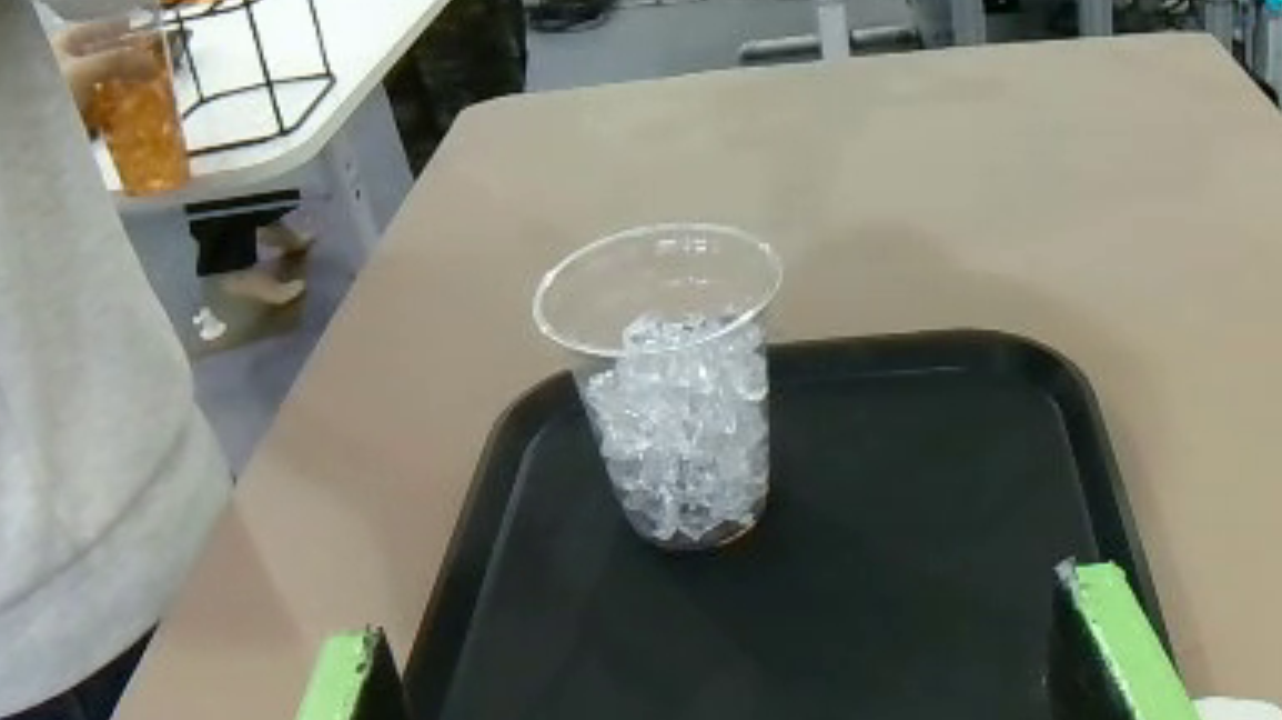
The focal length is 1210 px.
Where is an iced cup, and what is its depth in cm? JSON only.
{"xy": [657, 308], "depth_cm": 47.2}
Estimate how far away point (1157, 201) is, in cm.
65.8
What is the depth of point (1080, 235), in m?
0.637
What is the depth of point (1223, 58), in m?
0.826
